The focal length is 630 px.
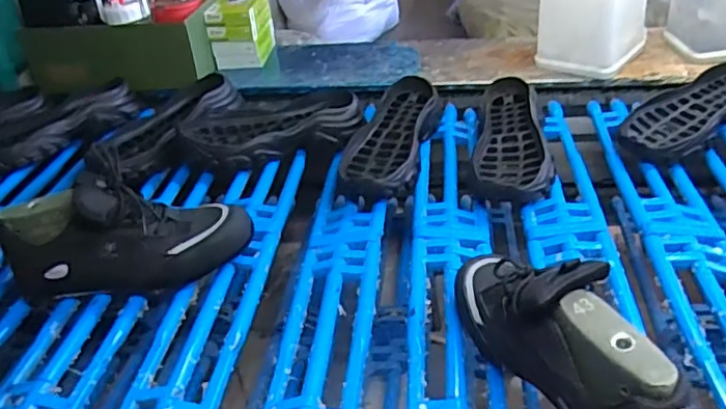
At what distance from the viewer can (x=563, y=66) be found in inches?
44.95

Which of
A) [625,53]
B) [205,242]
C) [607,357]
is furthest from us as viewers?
[625,53]

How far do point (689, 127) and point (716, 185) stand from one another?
0.105 m

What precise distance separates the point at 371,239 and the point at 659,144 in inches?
18.21

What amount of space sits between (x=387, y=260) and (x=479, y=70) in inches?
16.20

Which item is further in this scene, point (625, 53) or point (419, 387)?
point (625, 53)

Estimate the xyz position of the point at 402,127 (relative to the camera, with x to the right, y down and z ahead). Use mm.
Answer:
(65, -125, 1014)

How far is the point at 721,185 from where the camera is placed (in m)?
0.892

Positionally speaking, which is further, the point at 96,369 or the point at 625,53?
the point at 625,53

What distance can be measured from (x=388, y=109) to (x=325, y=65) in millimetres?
254

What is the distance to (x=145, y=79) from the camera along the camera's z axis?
1.265 m

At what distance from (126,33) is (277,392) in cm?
87.4

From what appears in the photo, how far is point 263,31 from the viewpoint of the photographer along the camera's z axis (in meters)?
1.285

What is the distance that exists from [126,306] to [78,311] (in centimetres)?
6.1

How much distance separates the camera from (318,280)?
2.604ft

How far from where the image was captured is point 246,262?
791 mm

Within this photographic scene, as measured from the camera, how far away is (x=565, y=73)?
1.146 m

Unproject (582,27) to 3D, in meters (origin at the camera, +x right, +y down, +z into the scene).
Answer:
(0.378, -0.305, 1.078)

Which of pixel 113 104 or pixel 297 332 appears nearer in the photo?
pixel 297 332

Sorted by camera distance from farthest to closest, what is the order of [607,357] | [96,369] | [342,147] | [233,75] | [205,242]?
[233,75], [342,147], [205,242], [96,369], [607,357]

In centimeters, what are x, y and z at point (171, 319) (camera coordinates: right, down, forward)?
(-22.1, 13.2, 72.2)

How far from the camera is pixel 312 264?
808 mm

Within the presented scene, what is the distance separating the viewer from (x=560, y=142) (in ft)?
3.273
